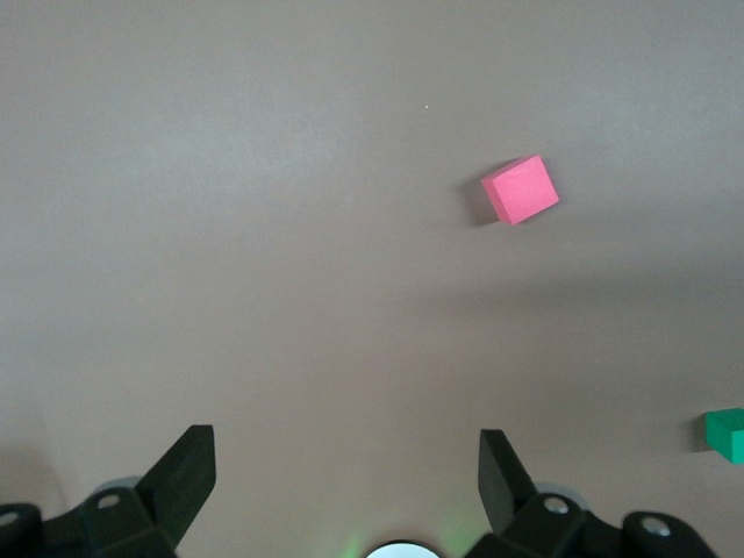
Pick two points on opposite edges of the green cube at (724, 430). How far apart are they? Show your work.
True size ≈ 6.2 cm
Edges: (724, 409), (724, 456)
Apparent size = 456 - 409 = 47 px
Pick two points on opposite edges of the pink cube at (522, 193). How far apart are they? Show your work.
True size ≈ 6.4 cm
Edges: (508, 163), (532, 214)
Apparent size = √((532 - 508)² + (214 - 163)²) = 56 px
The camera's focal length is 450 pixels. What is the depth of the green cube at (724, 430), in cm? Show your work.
Depth = focal length × true size / apparent size = 450 × 6.2 / 47 = 59.4 cm
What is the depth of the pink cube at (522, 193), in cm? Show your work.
Depth = focal length × true size / apparent size = 450 × 6.4 / 56 = 51.4 cm
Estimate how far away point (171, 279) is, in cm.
60.9
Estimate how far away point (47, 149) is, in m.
0.575
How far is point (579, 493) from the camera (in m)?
0.666
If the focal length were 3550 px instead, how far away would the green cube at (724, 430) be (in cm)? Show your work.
Depth = focal length × true size / apparent size = 3550 × 6.2 / 47 = 468.3 cm
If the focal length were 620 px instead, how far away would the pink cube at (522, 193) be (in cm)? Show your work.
Depth = focal length × true size / apparent size = 620 × 6.4 / 56 = 70.9 cm
